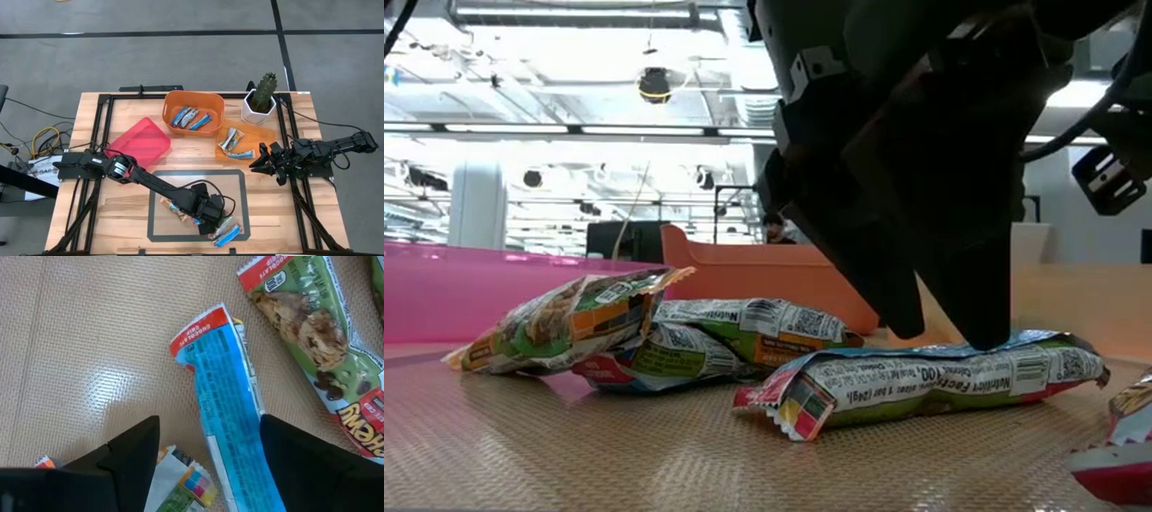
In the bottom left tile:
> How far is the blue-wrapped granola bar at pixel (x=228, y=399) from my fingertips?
~15 millimetres
